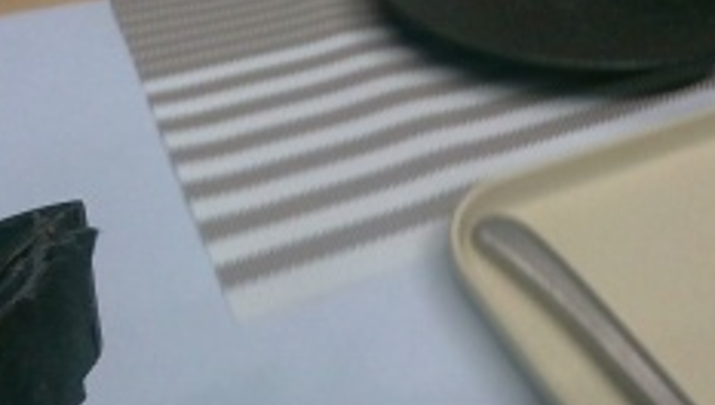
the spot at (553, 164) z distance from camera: 239 mm
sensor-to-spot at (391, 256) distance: 227 mm
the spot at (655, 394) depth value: 181 mm
